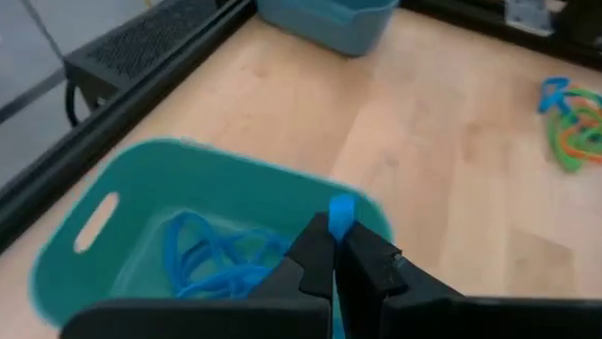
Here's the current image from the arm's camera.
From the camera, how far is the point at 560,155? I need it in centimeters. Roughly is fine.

about 31 centimeters

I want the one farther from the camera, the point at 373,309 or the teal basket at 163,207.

the teal basket at 163,207

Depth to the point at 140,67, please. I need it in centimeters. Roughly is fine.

about 72 centimeters

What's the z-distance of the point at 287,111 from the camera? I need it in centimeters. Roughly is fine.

about 30 centimeters

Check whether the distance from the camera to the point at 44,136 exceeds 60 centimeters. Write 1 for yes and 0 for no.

1

